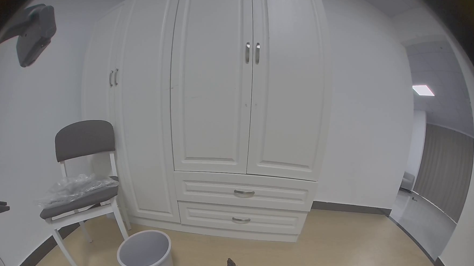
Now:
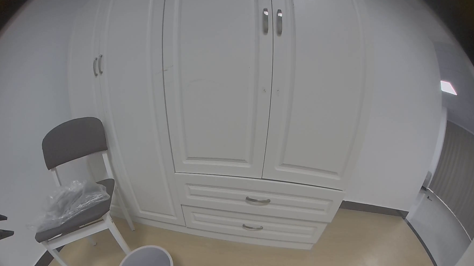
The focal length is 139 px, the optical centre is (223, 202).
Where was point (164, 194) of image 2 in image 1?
[163, 191]
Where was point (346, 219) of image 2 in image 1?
[328, 218]
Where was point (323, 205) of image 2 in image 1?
[300, 194]
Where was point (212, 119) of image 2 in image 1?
[207, 127]
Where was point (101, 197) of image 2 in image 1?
[111, 183]
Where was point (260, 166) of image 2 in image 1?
[245, 163]
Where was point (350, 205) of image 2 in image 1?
[331, 206]
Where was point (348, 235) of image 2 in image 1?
[332, 230]
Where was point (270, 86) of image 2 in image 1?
[250, 101]
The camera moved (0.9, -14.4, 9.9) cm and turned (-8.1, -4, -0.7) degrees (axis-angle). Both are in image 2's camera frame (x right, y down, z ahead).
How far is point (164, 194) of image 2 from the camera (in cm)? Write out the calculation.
Match in image 1: (163, 191)
Lens distortion: small
With the camera's turn undone = (163, 191) rotated by (8.1, 4, 0.7) degrees = (173, 171)
Shift in y = 171 - 194 = -23 px
Pixels from centre = 171 - 202 = -31 px
Depth = (focal length · move down - pixels from centre · move ahead) / shift = (139 · (-14.4) - (-31) · 9.9) / (-23) = (-2001.6 - (-306.9)) / (-23) = -1694.7 / (-23) = 73.7 cm
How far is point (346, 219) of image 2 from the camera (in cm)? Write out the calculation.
Match in image 1: (328, 218)
Lens distortion: too large to triangulate
Depth ≈ 99.4 cm
